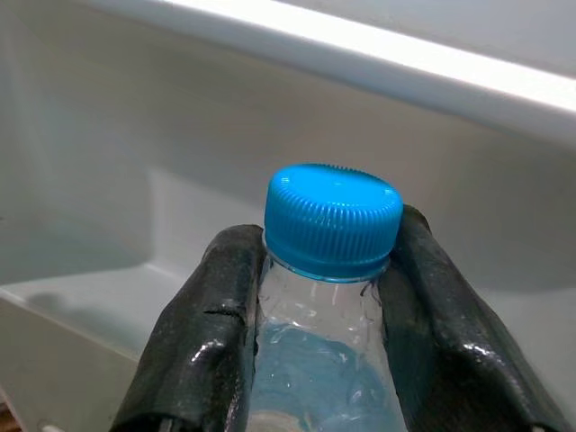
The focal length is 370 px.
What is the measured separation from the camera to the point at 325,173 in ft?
0.27

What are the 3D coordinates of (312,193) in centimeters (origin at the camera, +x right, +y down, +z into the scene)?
(0.5, -0.4, 7.1)

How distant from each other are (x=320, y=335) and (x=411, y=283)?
23 millimetres

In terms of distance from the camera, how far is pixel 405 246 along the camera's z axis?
0.08 meters

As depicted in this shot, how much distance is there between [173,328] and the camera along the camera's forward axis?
6.0 centimetres

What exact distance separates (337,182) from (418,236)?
0.02m

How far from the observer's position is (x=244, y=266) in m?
0.07

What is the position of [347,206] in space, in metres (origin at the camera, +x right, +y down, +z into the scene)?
(0.011, -0.001, 0.067)

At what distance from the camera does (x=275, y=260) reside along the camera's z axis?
0.250ft

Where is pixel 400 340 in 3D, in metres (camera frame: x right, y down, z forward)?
(0.022, 0.025, 0.071)

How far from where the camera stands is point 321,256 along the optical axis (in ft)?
0.23

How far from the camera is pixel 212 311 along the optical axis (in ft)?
0.20

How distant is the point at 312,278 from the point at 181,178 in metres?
0.19

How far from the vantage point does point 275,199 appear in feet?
0.24

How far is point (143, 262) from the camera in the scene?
0.29m

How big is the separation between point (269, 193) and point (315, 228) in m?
0.01

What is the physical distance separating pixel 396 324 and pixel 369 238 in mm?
20
